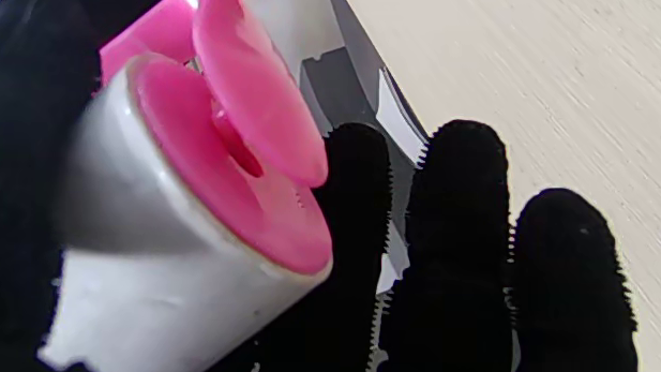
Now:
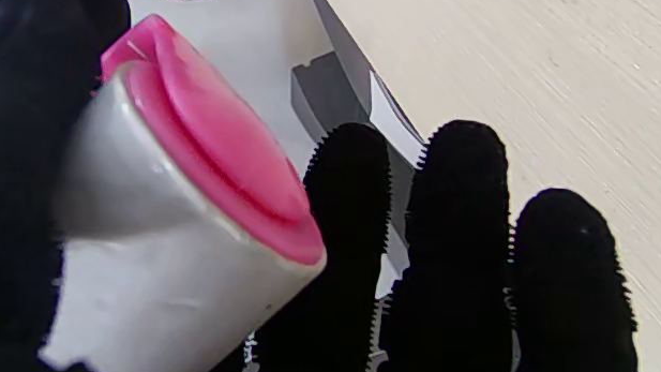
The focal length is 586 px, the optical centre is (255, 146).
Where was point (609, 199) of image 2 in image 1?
[622, 211]
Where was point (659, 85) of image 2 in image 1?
out of view
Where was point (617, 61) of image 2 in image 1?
[647, 75]
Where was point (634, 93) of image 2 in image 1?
out of view
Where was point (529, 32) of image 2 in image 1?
[557, 40]
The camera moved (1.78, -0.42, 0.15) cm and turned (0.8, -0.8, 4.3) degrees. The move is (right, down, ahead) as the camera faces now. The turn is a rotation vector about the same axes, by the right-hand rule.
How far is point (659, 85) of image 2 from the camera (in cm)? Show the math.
In image 1: out of view, so can't triangulate
Depth: about 25.6 cm
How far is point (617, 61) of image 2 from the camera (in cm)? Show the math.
In image 1: (647, 75)
Lens distortion: small
With the camera's turn undone = (647, 75) rotated by (-0.8, 0.8, -4.3) degrees = (652, 53)
Disparity in x = 652 - 617 = 35 px
Pixels from centre = 652 - 255 = 397 px
Depth = (focal length * move right - pixels from centre * move ahead) / disparity = (586 * 1.78 - 397 * 0.15) / 35 = (1043.08 - 59.55) / 35 = 983.53 / 35 = 28.1 cm
